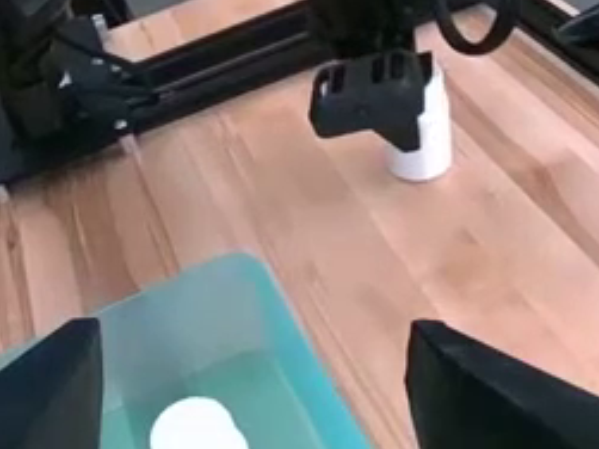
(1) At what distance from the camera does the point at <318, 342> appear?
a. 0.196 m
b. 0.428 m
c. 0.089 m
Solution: b
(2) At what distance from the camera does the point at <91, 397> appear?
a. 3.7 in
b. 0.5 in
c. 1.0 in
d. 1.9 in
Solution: a
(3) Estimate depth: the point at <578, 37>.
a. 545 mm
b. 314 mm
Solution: a
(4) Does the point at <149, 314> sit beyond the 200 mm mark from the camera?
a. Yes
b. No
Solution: a
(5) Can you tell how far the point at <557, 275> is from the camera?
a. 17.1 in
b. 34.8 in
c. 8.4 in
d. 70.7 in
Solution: a
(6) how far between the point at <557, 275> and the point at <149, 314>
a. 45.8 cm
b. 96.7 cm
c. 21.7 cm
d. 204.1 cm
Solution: c
